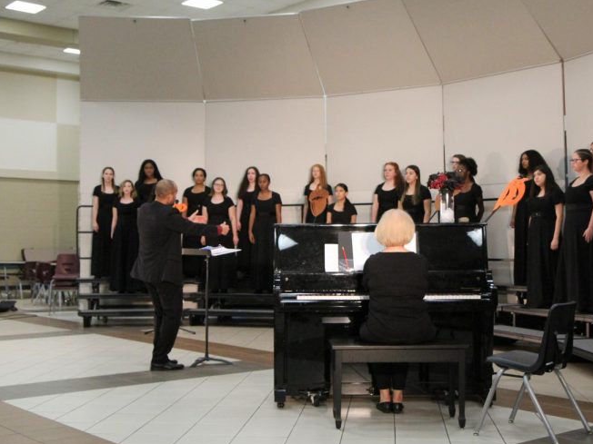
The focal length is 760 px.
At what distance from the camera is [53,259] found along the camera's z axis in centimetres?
1690

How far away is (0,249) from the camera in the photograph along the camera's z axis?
1691 centimetres

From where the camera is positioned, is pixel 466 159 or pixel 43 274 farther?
pixel 43 274

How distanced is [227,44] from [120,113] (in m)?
1.73

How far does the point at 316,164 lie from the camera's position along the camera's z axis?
9.61 meters

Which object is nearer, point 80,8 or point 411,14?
point 411,14

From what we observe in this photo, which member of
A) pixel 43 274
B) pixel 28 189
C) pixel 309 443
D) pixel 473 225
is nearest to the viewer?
pixel 309 443

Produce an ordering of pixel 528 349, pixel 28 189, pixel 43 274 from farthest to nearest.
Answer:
pixel 28 189, pixel 43 274, pixel 528 349

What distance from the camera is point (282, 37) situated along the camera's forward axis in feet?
32.5

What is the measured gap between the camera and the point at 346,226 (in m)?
5.08

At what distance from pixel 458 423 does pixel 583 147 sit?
14.3 feet

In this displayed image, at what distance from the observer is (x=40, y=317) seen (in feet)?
36.9

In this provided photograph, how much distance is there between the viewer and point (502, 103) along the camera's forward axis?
8634mm

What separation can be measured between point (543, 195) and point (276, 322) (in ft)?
11.7

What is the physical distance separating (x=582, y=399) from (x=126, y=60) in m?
7.40

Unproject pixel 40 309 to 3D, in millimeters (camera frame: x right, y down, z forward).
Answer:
(-4298, 1465, 12913)

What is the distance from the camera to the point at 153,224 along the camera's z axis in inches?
233

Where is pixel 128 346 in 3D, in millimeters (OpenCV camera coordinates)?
(-1689, 1254, 7735)

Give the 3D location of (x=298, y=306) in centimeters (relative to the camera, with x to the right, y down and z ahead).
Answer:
(1, 53, 477)

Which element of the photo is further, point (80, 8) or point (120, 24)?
point (80, 8)

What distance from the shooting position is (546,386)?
5461mm

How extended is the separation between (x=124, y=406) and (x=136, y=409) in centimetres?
15

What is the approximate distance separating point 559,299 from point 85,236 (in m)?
6.18
